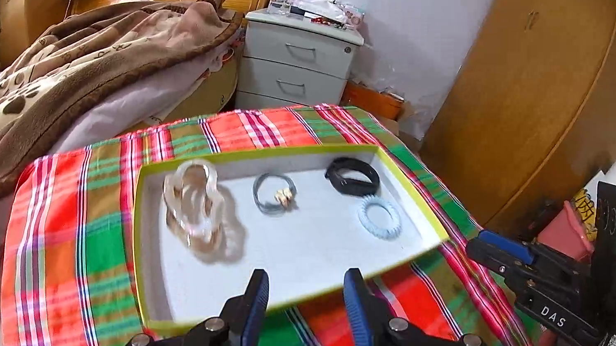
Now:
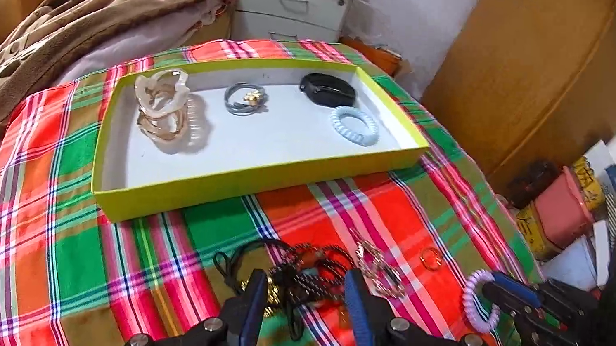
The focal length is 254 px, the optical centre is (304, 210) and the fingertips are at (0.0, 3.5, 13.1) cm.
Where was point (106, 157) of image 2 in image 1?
[143, 269]
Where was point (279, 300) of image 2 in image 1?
out of view
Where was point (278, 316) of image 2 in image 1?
out of view
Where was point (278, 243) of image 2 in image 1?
out of view
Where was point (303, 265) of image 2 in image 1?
out of view
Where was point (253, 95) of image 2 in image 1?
[285, 194]
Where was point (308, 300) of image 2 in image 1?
out of view
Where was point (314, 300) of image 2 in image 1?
out of view
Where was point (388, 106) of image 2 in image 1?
[408, 190]
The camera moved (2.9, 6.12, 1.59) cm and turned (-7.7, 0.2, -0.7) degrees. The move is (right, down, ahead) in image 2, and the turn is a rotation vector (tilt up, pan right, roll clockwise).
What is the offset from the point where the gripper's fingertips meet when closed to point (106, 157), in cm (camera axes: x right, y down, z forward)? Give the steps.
Same point in image 1: (143, 269)
Lens distortion: too large to triangulate
Depth by eye ~ 14.2 cm
Right of the camera ~ -14.6 cm
Down from the camera ~ -3.9 cm
From the fingertips = (right, down, depth) - fingertips = (-14.6, -3.9, 14.2) - (0.0, 3.5, 13.1) = (-14.6, -7.4, 1.1) cm
Between the fingers? no
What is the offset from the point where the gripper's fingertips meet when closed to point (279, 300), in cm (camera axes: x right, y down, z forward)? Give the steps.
Same point in image 1: out of view, so can't triangulate
Depth by eye ~ 13.8 cm
Right of the camera ~ -1.5 cm
Down from the camera ~ 5.1 cm
From the fingertips = (right, down, depth) - fingertips = (-1.5, 5.1, 13.8) - (0.0, 3.5, 13.1) = (-1.5, 1.6, 0.7) cm
Between the fingers? maybe
